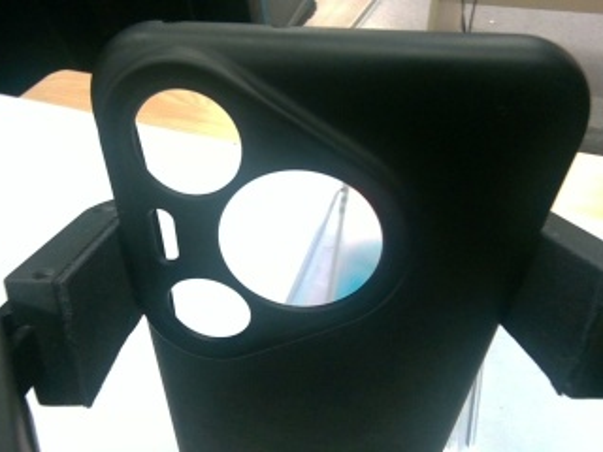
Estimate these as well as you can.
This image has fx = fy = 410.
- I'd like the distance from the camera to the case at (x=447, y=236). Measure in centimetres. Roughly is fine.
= 7
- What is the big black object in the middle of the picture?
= A phone case
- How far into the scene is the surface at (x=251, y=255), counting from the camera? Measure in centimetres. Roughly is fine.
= 34
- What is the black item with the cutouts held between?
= Two black gripper fingers
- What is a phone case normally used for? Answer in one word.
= Protection
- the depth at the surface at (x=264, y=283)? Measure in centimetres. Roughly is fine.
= 32
